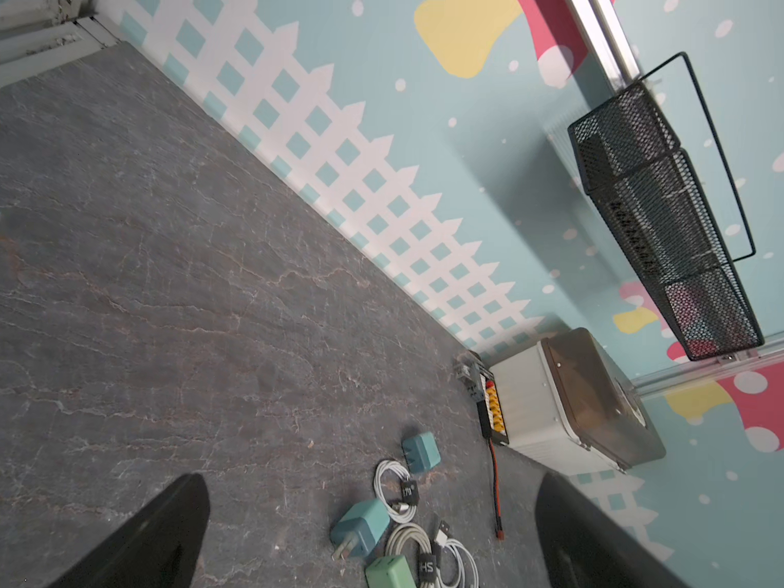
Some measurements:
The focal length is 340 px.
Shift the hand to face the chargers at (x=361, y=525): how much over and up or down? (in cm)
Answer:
0.5 left; 22.9 down
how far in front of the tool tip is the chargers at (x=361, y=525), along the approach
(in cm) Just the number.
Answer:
13.3
